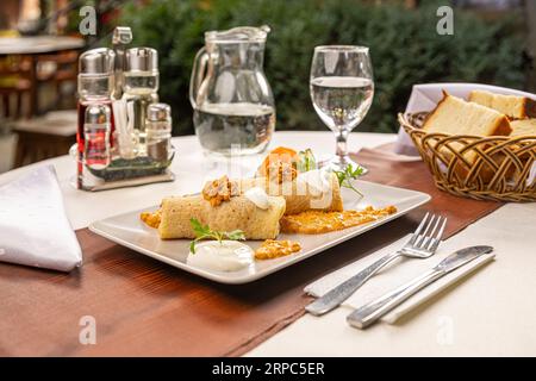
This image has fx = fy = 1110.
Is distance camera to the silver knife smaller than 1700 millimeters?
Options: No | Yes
Yes
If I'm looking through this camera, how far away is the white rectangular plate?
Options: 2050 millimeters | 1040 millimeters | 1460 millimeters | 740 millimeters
1040 millimeters
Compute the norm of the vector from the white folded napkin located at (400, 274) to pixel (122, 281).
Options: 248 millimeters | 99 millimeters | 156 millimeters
248 millimeters
